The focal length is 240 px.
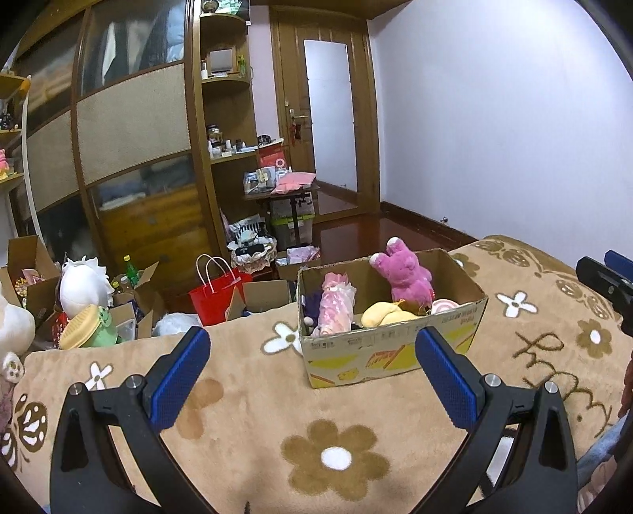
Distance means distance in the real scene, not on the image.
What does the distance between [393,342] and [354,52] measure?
2290 mm

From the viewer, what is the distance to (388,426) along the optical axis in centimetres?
23.0

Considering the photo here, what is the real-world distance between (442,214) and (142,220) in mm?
1985

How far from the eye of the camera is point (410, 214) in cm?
195.7

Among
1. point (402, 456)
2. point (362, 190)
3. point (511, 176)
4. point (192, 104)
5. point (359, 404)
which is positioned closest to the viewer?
point (402, 456)

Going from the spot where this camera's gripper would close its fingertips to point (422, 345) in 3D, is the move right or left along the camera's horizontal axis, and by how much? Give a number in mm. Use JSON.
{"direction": "right", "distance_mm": 50}

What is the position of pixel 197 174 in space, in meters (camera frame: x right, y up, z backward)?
(-0.560, 0.406, -1.038)

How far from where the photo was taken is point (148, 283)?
0.93 m

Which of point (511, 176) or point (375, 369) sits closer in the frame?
point (375, 369)

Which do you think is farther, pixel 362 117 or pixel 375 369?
pixel 362 117

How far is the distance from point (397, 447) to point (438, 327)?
15.2 centimetres

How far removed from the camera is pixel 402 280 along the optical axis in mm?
330

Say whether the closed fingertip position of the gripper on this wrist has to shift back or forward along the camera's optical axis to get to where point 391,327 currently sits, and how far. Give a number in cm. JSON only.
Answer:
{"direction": "forward", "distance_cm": 11.0}

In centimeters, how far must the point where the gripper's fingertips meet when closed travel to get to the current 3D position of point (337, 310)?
17.0

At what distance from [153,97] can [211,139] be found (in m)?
0.42

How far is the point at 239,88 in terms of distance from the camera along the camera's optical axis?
1112 mm

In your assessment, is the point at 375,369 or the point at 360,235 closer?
the point at 375,369

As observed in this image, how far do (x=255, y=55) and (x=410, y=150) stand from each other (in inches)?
56.32

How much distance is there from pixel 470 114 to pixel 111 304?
2111mm

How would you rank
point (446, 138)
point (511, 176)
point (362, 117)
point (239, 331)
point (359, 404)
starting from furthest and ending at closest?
point (362, 117) > point (446, 138) > point (511, 176) > point (239, 331) > point (359, 404)

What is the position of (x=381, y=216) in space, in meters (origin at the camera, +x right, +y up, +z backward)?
(0.650, 0.400, -2.220)

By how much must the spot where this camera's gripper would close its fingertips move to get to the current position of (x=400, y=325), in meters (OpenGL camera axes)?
(0.093, -0.037, -0.111)

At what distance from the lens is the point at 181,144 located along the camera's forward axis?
946 millimetres

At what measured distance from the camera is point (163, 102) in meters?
0.81

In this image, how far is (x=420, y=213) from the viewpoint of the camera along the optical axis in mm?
1858

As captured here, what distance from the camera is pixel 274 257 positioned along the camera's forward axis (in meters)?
1.28

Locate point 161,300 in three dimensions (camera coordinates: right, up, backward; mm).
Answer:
(-747, -206, -1024)
